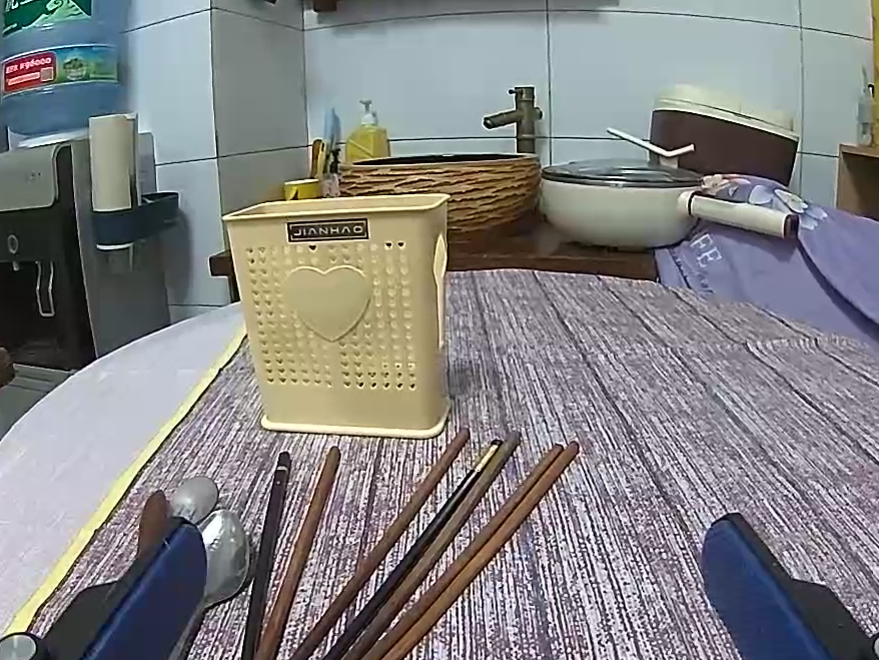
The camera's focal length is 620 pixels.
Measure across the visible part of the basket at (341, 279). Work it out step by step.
Actual size ≈ 13.5 cm
Opposite edges: (244, 315), (443, 315)
Size in the image = 443 − 244 = 199 px
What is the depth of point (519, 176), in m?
1.045
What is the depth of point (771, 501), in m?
0.311
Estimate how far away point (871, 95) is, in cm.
106.6
